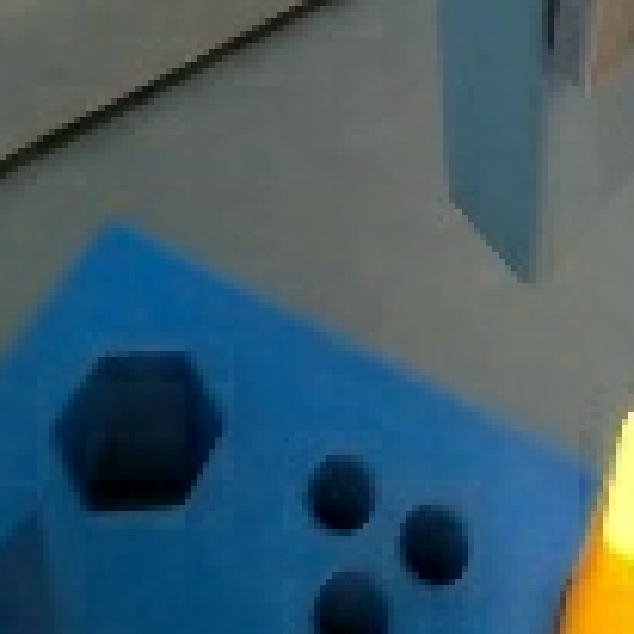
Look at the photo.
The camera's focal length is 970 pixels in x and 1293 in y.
Prompt: What distance separates point <144, 600> from the camera?
Response: 243 millimeters

Prompt: is point <458, 286> closer than 660 millimeters to the camera
Reply YES or NO.
Response: YES

Prompt: whats closer to the camera point <600, 581> or point <569, 378>
Response: Point <600, 581>

Prompt: Please identify which of point <175, 569> and point <58, 76> is nearest the camera.
Response: Point <175, 569>

Prompt: how far away is point <397, 341> from point <600, 581>
Response: 159 millimeters

Prompt: What depth would a depth sensor at the camera report for point <397, 341>?
Response: 358 millimeters

Prompt: Determine the distance from point <175, 569> to point <144, 600>.
Response: 9 millimeters

